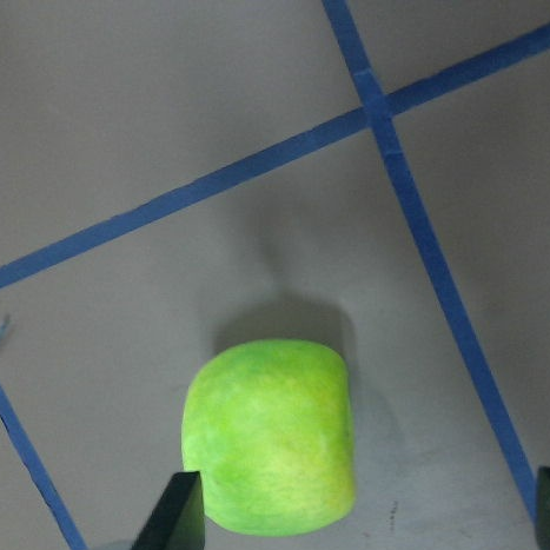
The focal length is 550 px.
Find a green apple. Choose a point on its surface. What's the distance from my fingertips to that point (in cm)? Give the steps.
Where the fingertips would meet: pixel (365, 480), depth ≈ 16.0 cm
Green apple: pixel (266, 423), depth ≈ 20.6 cm
Ahead = object depth - fingertip depth = 20.6 - 16.0 = 4.6 cm
Right of the fingertips ≈ -3.4 cm
Down from the fingertips ≈ -0.5 cm
Straight-line distance = √(ahead² + right² + down²) = √(4.6² + (-3.4)² + (-0.5)²) = 5.7 cm
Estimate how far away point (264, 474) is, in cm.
20.3
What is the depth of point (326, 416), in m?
0.21
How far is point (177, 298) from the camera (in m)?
0.27
